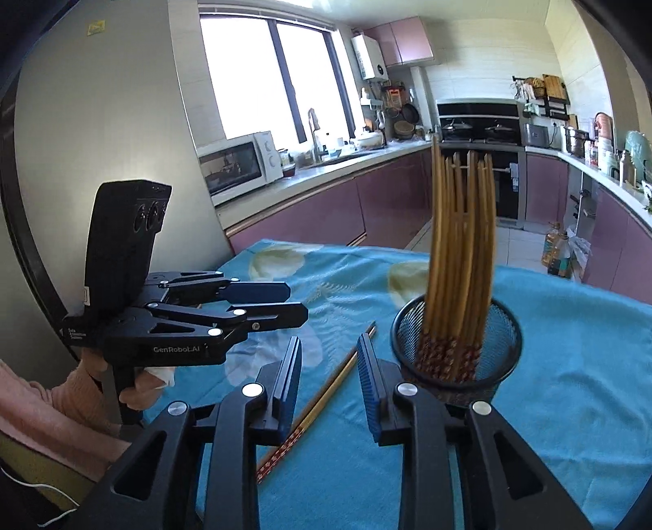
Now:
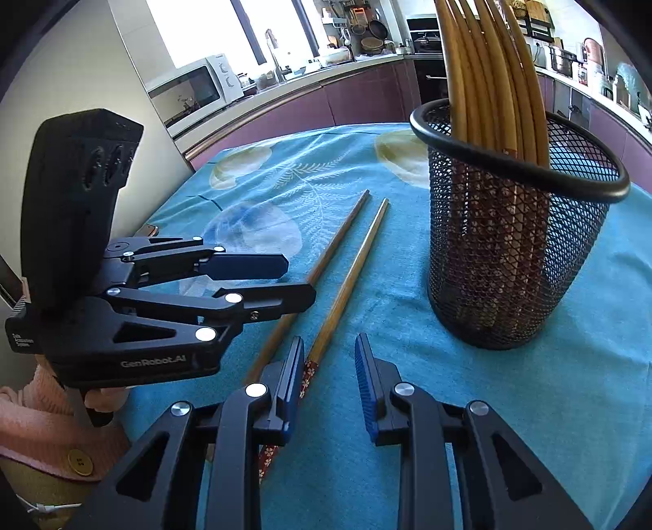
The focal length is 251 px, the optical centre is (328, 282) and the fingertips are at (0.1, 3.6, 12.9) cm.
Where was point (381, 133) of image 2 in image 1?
[394, 263]
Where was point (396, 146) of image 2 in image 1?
[402, 279]
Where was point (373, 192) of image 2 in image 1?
[378, 323]
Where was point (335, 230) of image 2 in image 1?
[346, 352]
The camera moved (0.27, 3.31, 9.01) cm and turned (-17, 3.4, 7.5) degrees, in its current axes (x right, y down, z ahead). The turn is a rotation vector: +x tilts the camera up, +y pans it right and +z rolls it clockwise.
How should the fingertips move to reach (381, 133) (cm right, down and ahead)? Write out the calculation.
Match in image 1: (394, 263)
Lens distortion: too large to triangulate
Depth by eye ≈ 26.3 cm
Right of the camera ≈ 6.5 cm
Down from the camera ≈ -18.2 cm
From the fingertips = (right, down, depth) - fingertips = (6.5, -18.2, 26.3) - (0.1, 3.6, 12.9) = (6.4, -21.8, 13.4) cm
Between the fingers? no
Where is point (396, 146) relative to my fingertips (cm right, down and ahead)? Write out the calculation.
Match in image 1: (402, 279)
Lens distortion: too large to triangulate
Depth by eye ≈ 24.3 cm
Right of the camera ≈ 7.6 cm
Down from the camera ≈ -15.2 cm
From the fingertips = (right, down, depth) - fingertips = (7.6, -15.2, 24.3) - (0.1, 3.6, 12.9) = (7.5, -18.8, 11.4) cm
Between the fingers? no
